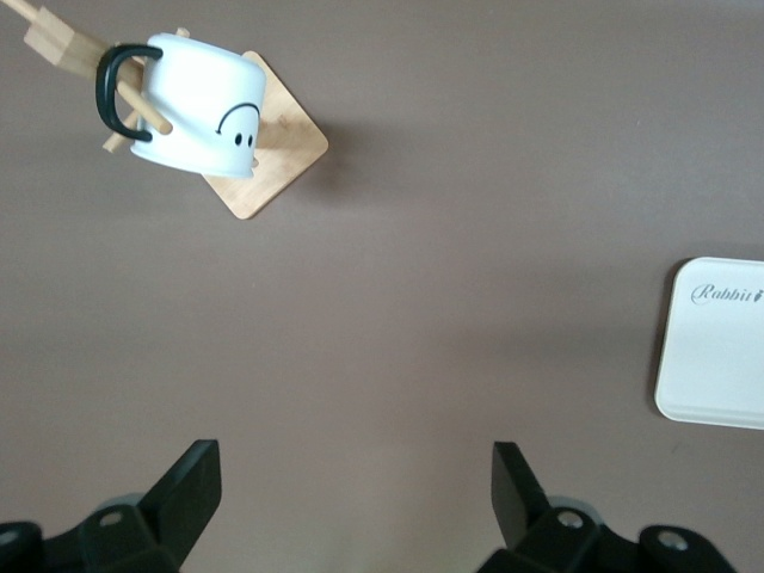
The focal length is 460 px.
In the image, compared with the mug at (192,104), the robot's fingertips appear lower.
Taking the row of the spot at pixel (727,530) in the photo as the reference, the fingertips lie above it.
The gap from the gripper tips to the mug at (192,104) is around 27.5 centimetres.
